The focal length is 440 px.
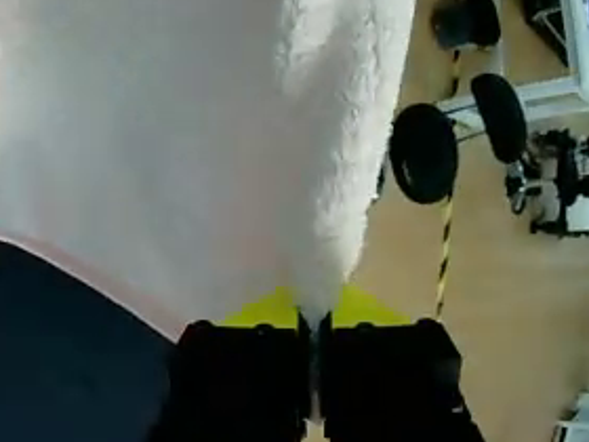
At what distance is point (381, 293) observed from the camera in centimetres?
165.4

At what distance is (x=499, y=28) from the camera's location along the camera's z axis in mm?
1664

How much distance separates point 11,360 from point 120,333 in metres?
0.114

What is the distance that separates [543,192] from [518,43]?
94.7cm

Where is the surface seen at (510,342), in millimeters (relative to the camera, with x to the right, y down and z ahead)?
(1210, 750, 2288)

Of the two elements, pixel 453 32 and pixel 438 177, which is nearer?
pixel 438 177

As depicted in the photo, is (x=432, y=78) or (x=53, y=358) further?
(x=432, y=78)

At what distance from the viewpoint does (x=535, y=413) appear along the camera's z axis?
8.501 feet

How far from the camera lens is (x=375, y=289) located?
1.632 m

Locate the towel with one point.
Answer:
[184, 72]

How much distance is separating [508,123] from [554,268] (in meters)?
1.958

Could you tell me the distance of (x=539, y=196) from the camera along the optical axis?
7.990ft

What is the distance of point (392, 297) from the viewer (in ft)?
5.536

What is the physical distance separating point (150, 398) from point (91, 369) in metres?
0.069

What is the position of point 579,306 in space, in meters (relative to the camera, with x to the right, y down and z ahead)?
(2.235, 0.798, 2.994)

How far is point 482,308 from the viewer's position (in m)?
2.088

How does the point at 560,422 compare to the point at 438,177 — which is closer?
the point at 438,177

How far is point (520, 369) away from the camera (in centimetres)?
238.9
